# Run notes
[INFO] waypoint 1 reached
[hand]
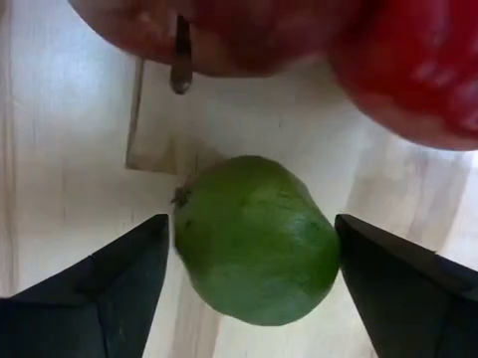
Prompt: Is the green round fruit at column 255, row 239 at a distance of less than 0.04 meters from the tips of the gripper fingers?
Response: Yep

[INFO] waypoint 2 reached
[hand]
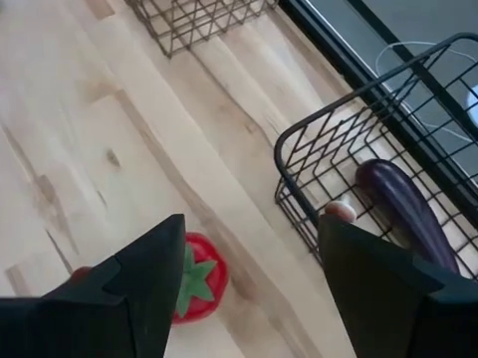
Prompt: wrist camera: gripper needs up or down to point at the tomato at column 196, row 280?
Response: Down

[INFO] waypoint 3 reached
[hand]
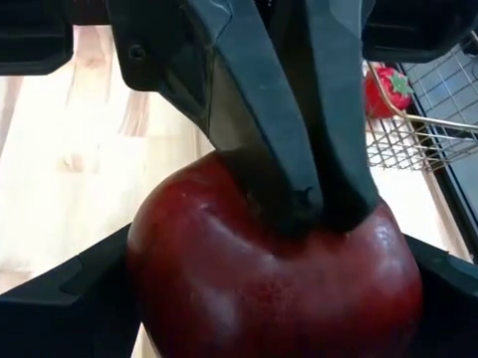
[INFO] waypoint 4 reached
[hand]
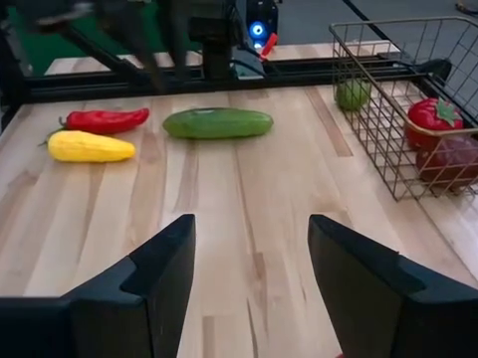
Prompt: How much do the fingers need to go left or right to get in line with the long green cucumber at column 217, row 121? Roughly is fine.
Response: 0.03 meters left

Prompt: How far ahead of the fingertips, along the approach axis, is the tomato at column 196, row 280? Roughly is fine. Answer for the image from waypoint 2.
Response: Around 0.10 meters

